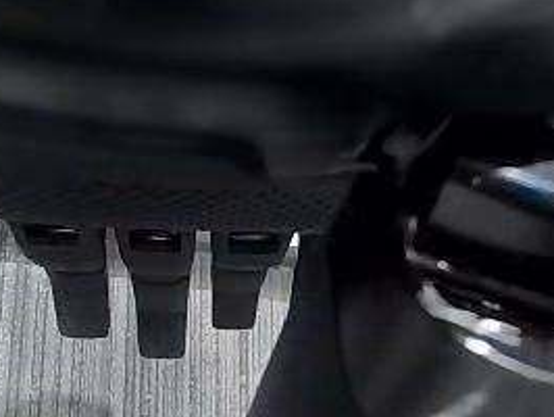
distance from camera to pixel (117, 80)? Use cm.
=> About 5.6 cm
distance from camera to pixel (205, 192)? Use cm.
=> About 7.2 cm
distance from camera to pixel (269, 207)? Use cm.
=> About 7.7 cm
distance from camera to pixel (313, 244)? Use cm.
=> About 7.7 cm
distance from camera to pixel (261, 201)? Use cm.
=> About 7.4 cm
